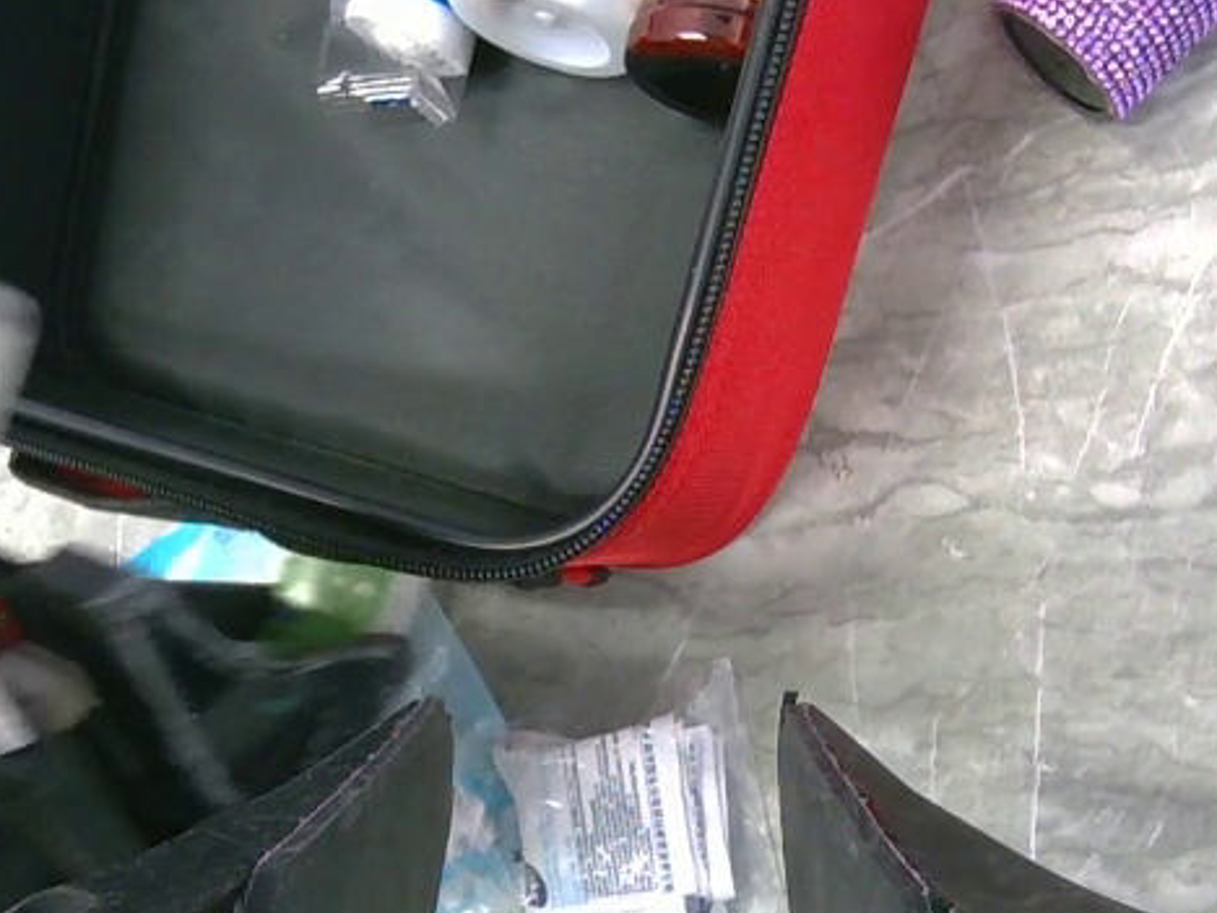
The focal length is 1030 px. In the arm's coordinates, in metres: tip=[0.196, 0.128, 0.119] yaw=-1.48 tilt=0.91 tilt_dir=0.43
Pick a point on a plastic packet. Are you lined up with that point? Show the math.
Plastic packet: pixel (396, 40)
Where the gripper would land, going straight down: (810, 653)
Gap right in the image ≈ -0.095 m
Gap up in the image ≈ 0.149 m
Image right, in the arm's axes = (cos(yaw), sin(yaw)) = (cos(-1.48), sin(-1.48)) = (0.091, -0.996)
Image up, in the arm's axes = (-sin(yaw), cos(yaw)) = (0.996, 0.091)
Move = gap right × image right + gap up × image up = -0.095 × (0.091, -0.996) + 0.149 × (0.996, 0.091) = (0.140, 0.108) m
New position = tip + move = (0.196, 0.128) + (0.140, 0.108) = (0.336, 0.236) m
Distance to move = √(0.140² + 0.108²) = 0.177 m
Lined up (within 0.02 m)? 0.177 ≥ 0.02, so no
